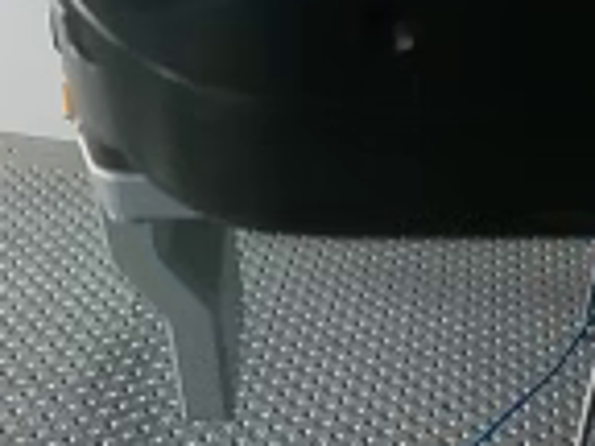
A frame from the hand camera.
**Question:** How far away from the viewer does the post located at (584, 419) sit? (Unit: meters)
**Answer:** I'd say 0.735m.

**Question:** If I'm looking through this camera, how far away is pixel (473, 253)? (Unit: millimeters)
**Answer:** Close to 1016mm.

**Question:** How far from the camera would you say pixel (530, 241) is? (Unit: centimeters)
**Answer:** The depth is 103.9cm.

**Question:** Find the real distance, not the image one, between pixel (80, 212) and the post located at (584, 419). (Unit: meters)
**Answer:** Somewhere around 0.472m.

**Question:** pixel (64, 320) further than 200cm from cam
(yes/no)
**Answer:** No.

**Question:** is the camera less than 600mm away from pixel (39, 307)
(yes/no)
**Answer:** No.

